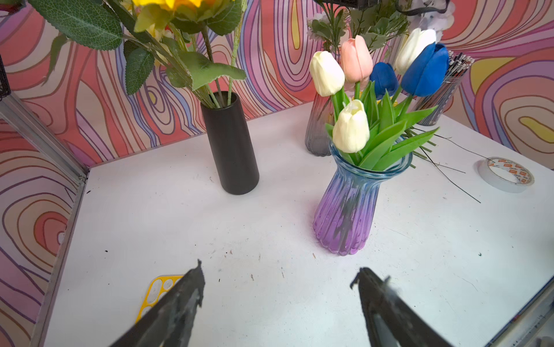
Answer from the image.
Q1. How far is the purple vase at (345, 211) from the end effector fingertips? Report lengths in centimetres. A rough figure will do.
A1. 23 cm

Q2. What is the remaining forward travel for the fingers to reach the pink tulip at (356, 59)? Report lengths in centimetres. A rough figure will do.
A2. 18 cm

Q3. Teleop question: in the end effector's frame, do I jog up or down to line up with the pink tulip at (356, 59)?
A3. up

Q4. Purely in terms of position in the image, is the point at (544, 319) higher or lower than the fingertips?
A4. lower

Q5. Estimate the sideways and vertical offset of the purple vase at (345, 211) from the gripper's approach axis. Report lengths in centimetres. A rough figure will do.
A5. 10 cm to the right, 10 cm down

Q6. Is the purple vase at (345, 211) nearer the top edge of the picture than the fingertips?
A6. yes

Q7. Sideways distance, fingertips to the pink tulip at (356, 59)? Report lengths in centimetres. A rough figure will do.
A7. 9 cm to the right

